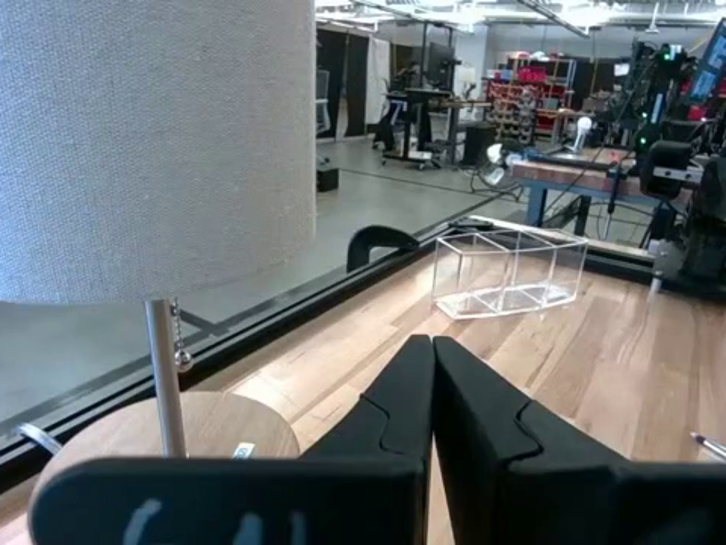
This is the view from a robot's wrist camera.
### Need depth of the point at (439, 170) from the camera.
Its depth is about 5.744 meters.

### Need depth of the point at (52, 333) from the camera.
Its depth is about 2.198 meters.

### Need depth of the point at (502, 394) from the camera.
Its depth is about 0.076 meters.

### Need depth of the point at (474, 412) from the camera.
Its depth is about 0.071 meters.

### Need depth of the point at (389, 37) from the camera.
Its depth is about 5.237 meters.

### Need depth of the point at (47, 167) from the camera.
Its depth is about 0.147 meters.

